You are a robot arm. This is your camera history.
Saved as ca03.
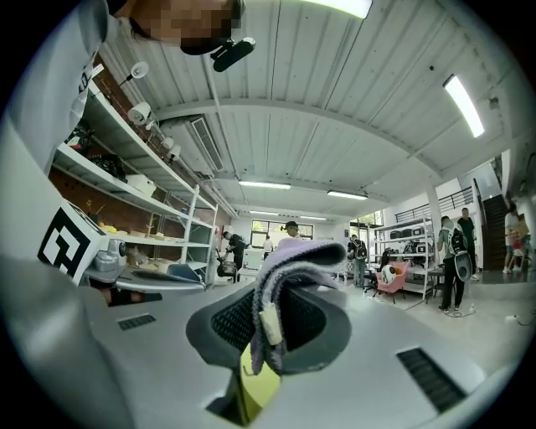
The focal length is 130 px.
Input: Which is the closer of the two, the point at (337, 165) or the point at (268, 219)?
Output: The point at (337, 165).
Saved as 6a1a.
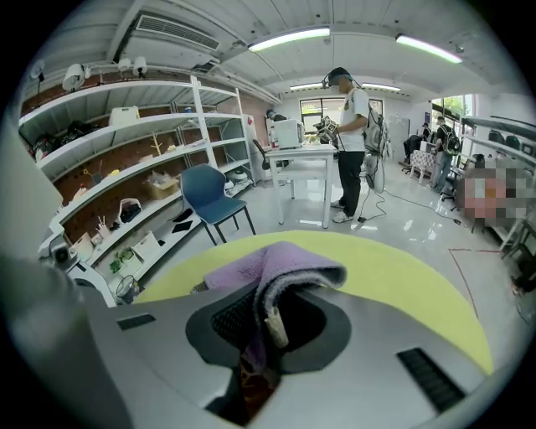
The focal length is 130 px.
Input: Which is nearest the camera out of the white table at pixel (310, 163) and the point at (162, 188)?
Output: The point at (162, 188).
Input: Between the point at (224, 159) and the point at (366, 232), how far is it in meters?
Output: 2.96 m.
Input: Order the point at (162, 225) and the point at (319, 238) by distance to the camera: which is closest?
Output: The point at (319, 238).
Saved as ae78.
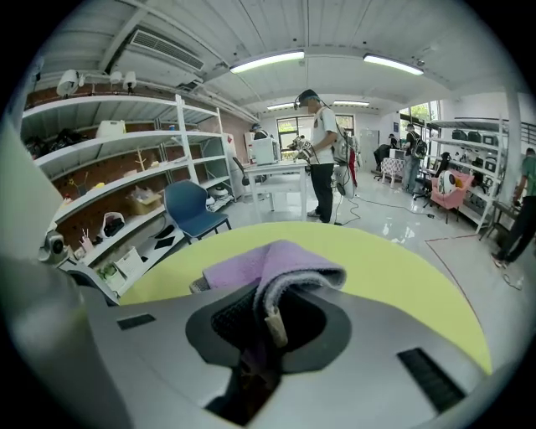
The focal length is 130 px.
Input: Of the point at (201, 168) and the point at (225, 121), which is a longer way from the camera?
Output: The point at (225, 121).
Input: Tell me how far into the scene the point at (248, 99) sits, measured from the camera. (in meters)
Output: 3.18 m.
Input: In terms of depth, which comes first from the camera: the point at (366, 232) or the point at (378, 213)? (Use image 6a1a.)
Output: The point at (366, 232).
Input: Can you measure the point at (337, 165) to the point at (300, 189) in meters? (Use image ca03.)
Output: 1.44 m.
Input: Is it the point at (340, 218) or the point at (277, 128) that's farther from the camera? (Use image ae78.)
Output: The point at (277, 128).
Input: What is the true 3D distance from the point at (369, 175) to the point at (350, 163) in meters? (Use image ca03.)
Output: 0.77 m.
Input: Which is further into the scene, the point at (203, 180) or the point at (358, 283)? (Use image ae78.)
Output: The point at (203, 180).
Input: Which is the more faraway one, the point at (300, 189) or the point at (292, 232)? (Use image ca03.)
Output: The point at (300, 189).
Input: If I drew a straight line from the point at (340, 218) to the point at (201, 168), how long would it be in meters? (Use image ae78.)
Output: 2.93 m.
